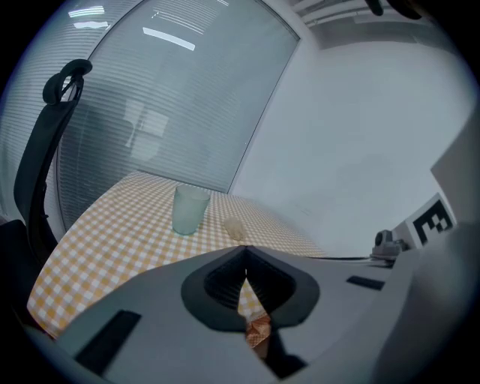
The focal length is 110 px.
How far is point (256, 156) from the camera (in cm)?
72.9
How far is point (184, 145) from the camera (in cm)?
52.7
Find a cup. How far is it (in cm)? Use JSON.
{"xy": [187, 210], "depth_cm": 21.1}
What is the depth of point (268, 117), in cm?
66.0
